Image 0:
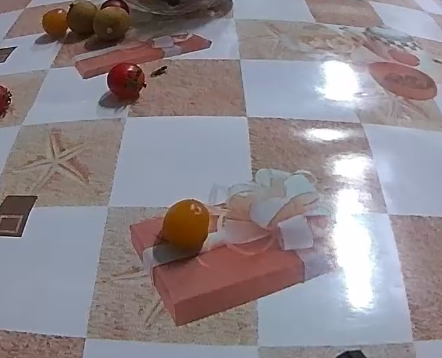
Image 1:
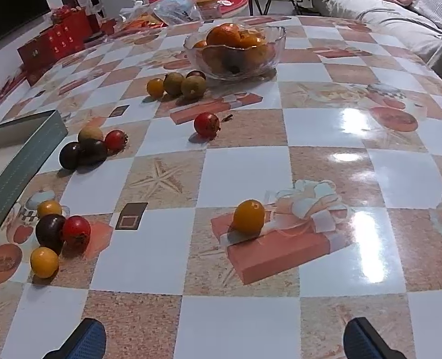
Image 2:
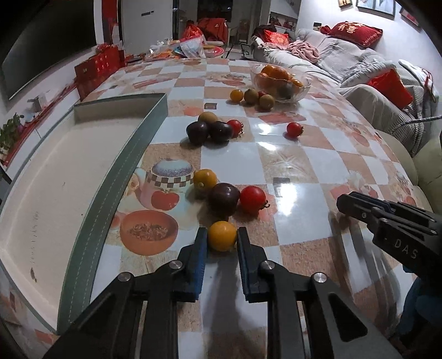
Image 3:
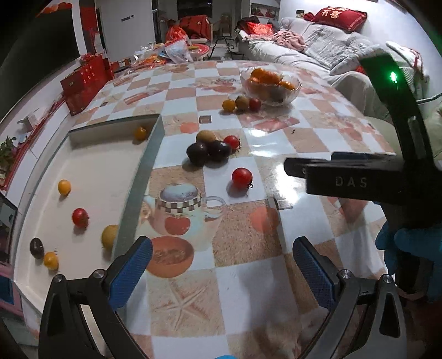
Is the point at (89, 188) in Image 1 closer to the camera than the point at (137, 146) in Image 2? no
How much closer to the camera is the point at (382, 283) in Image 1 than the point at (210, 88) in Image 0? 105 mm
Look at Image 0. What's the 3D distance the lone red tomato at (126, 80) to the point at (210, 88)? 50 mm
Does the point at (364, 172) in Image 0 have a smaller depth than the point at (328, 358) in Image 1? no
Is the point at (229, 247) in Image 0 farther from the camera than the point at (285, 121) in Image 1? no
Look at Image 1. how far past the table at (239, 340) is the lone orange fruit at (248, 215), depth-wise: 38 mm
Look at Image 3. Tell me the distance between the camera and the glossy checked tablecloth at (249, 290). 131 mm
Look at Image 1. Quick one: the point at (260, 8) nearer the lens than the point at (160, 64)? no
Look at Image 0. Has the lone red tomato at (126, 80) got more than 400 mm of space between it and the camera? no
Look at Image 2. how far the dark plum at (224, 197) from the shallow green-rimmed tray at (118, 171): 96 mm
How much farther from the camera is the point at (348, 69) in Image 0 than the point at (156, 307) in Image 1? 115 mm
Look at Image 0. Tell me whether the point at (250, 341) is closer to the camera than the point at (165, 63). yes
